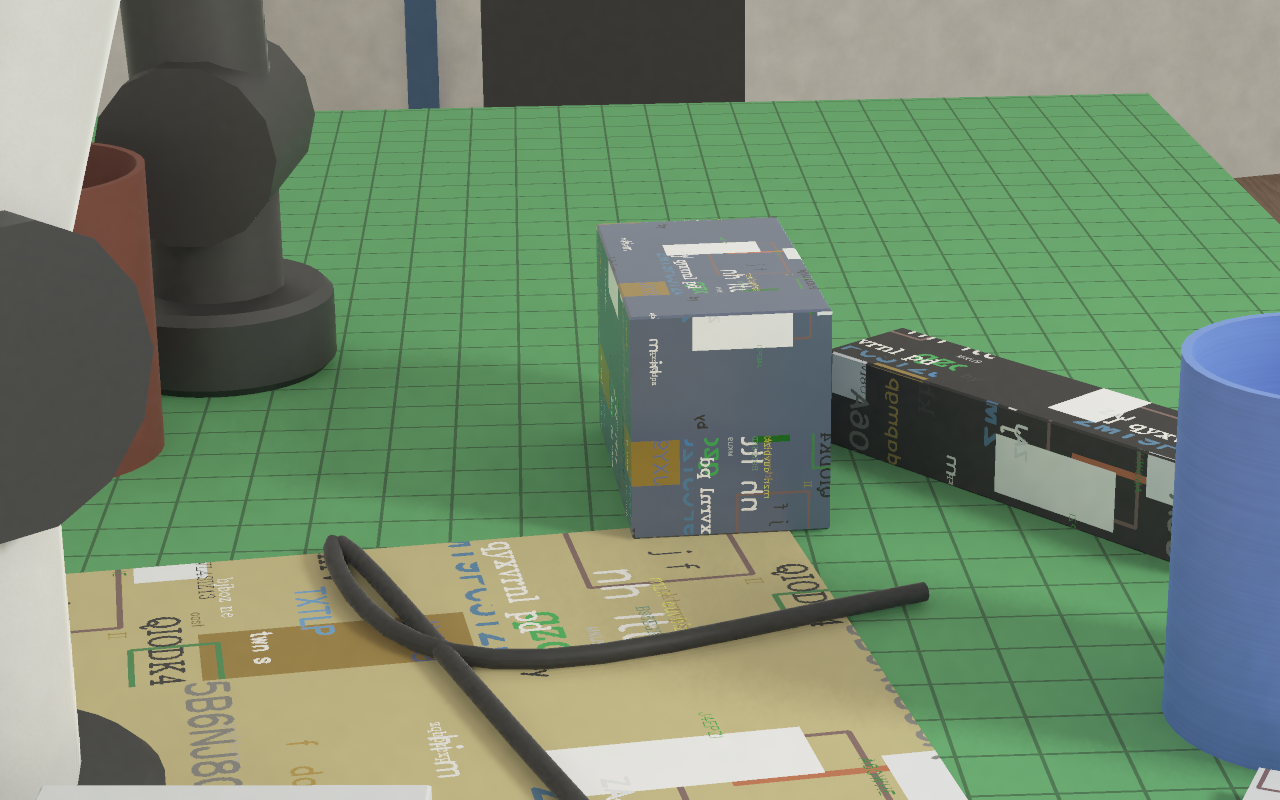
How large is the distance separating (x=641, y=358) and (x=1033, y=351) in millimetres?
278

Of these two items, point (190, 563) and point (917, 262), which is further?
point (917, 262)

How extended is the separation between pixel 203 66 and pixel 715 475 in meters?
0.28

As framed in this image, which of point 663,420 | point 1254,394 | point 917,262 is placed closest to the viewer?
point 1254,394

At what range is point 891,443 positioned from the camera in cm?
104.4

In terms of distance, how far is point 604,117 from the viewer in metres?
1.60

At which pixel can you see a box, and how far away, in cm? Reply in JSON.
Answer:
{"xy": [713, 377], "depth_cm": 95.9}

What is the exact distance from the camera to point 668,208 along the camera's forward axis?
1404 mm

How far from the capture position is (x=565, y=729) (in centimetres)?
83.1

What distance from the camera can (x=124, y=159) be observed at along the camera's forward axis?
3.485 feet

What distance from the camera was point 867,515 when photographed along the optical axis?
1.00 meters

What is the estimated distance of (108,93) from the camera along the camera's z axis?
11.488ft

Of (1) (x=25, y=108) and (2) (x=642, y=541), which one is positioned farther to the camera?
(2) (x=642, y=541)

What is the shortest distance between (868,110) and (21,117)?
99.2cm

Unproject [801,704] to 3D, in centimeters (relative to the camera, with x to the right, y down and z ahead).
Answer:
(4.9, 9.3, 84.6)

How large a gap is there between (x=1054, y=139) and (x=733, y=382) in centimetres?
62.2

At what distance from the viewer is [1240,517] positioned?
0.78 meters

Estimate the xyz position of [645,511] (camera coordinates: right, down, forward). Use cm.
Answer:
(0.2, 3.9, 97.2)
